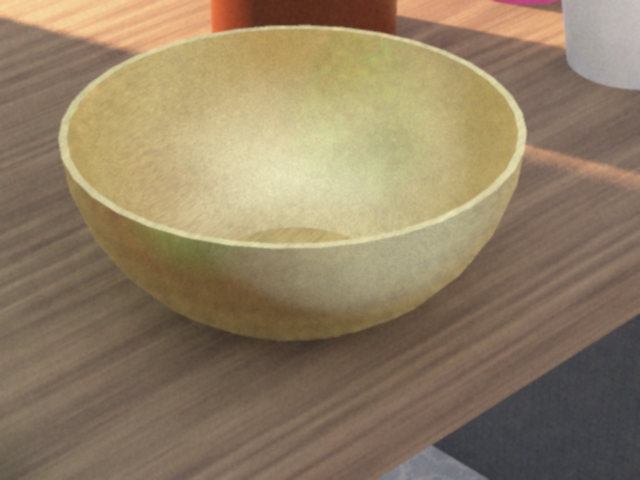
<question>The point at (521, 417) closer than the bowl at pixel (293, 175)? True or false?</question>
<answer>False</answer>
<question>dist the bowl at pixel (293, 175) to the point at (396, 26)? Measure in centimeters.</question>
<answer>16.7cm</answer>
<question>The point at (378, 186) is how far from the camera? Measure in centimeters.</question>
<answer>79.0cm</answer>
